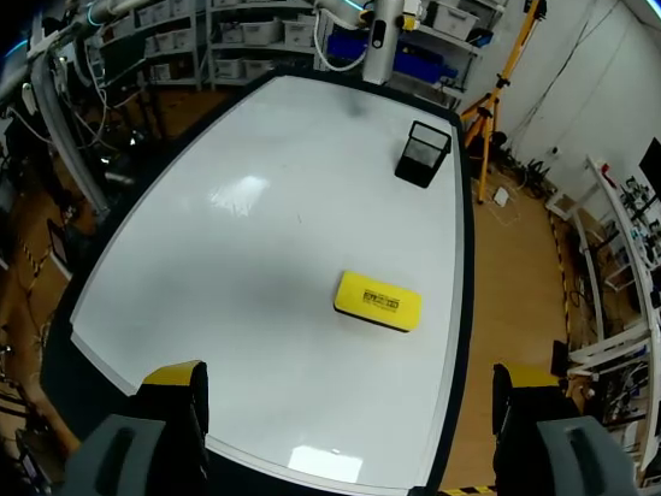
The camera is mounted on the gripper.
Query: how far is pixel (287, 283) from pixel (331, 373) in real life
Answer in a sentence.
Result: The segment joining pixel (331, 373) and pixel (287, 283) has a length of 13.0 cm.
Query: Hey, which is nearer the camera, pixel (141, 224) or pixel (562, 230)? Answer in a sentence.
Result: When pixel (141, 224) and pixel (562, 230) are compared by distance to the camera, the closer is pixel (141, 224).
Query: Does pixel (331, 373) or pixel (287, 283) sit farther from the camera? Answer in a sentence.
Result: Comparing pixel (287, 283) and pixel (331, 373), the more distant object is pixel (287, 283).
